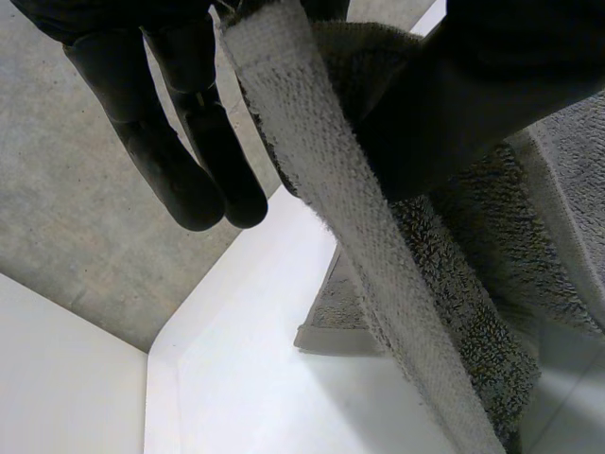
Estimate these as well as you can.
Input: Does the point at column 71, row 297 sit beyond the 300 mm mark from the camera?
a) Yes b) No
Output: a
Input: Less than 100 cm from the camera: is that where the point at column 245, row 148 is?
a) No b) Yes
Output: b
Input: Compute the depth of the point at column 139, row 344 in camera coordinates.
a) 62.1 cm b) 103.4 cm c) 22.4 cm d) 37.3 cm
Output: a
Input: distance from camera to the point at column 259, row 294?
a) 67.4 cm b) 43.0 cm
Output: b
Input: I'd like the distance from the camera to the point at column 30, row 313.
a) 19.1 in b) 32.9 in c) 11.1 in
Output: a
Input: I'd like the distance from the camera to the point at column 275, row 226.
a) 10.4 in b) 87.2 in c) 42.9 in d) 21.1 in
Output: d
